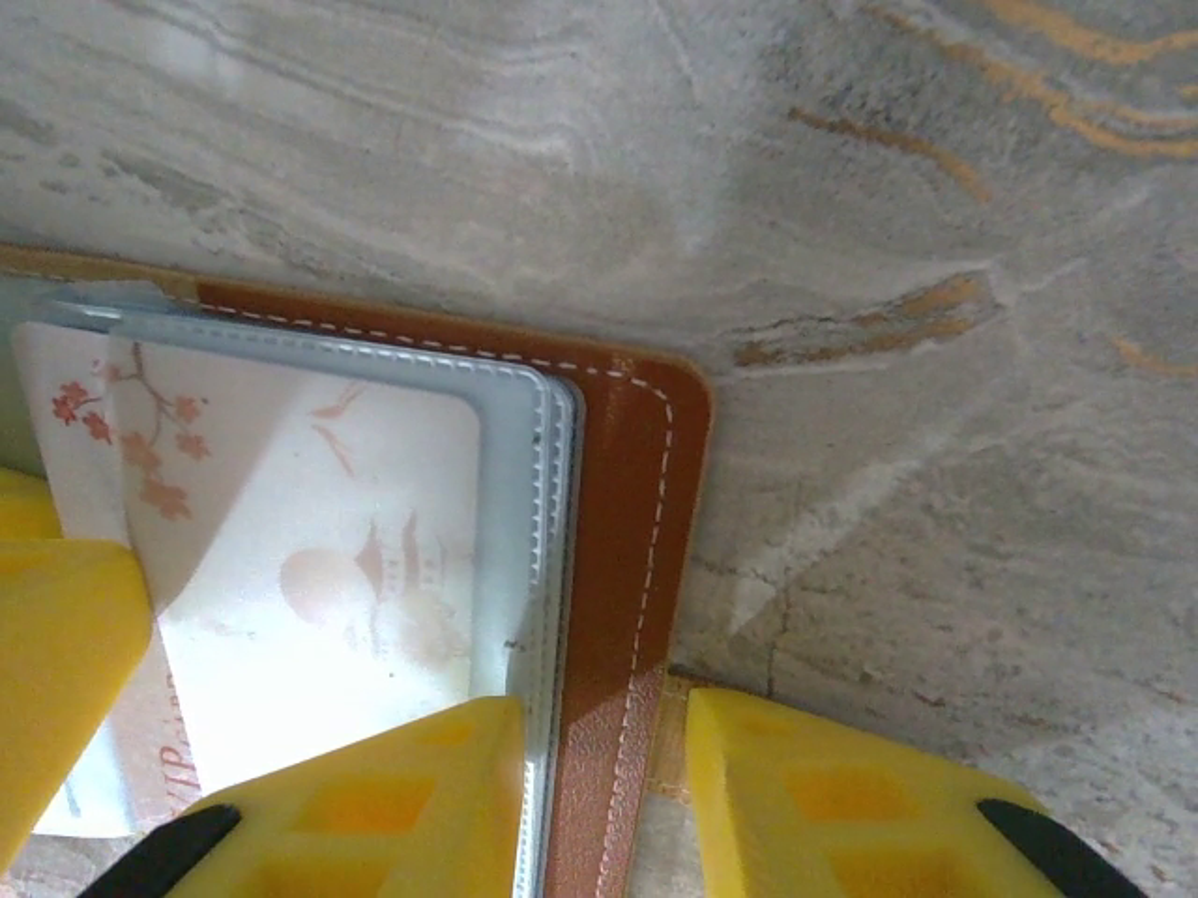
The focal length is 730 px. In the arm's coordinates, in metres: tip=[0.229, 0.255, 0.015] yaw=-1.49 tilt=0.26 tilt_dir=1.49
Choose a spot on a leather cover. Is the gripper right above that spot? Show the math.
Leather cover: pixel (646, 425)
Going straight down, the gripper lands at: (609, 726)
Offset right in the picture ≈ 0.004 m
Offset up in the picture ≈ 0.042 m
Picture right, in the arm's axes = (cos(yaw), sin(yaw)) = (cos(-1.49), sin(-1.49)) = (0.081, -0.997)
Picture up, in the arm's axes = (-sin(yaw), cos(yaw)) = (0.997, 0.081)
Move = offset right · picture right + offset up · picture up = 0.004 · (0.081, -0.997) + 0.042 · (0.997, 0.081) = (0.042, -0.001) m
Goal = tip + move = (0.229, 0.255) + (0.042, -0.001) = (0.271, 0.254) m
Length of the move = √(0.042² + (-0.001)²) = 0.042 m
Lined up (within 0.02 m)? 0.042 ≥ 0.02, so no
